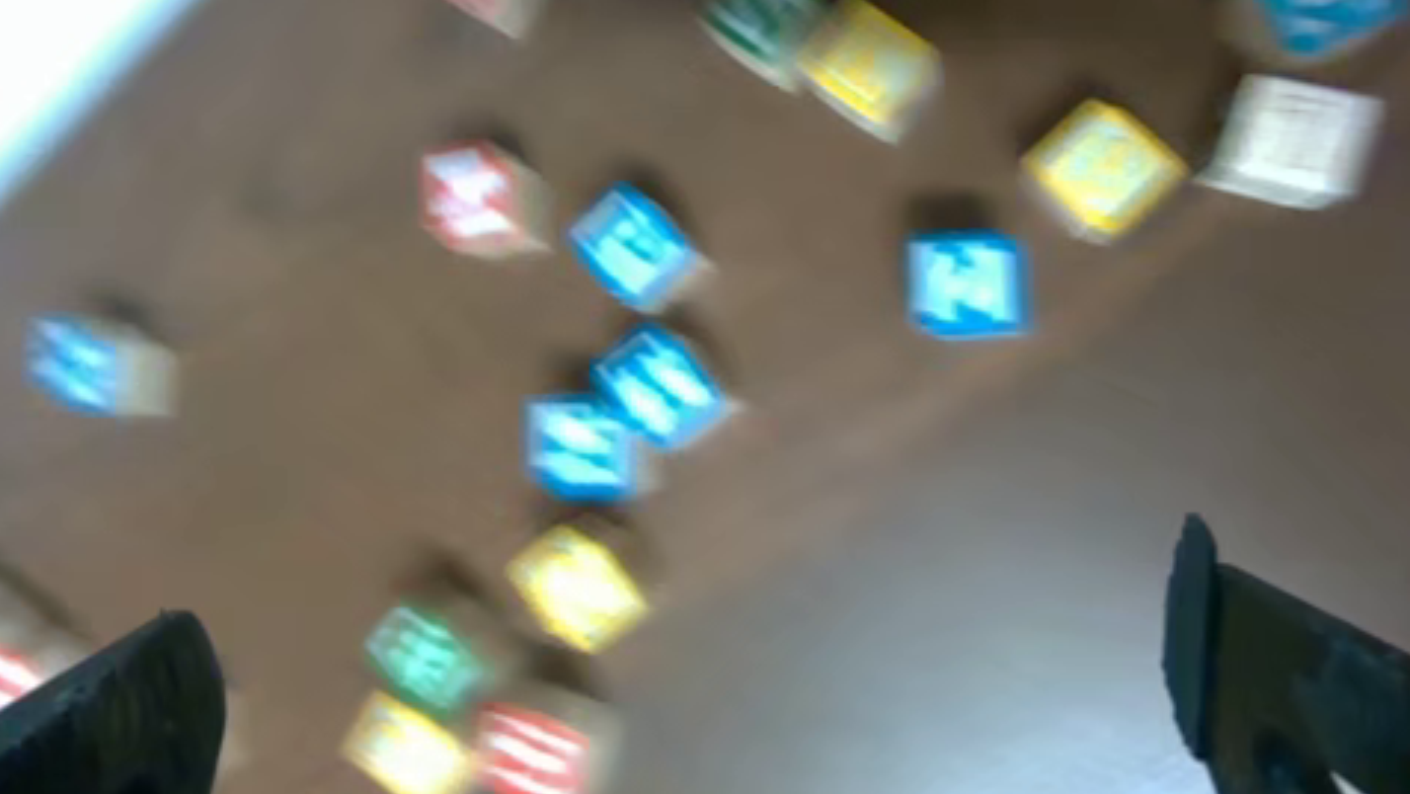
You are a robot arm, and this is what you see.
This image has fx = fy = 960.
> The soccer-ball cube at pixel (964, 262) from the yellow-bordered cube at pixel (410, 754), distance?
A) 10.1 inches B) 28.0 inches C) 14.2 inches D) 19.9 inches
A) 10.1 inches
> Teleop here, how wide is the soccer-ball cube at pixel (964, 262) so I can set the jaws (inches)?
1.4 inches
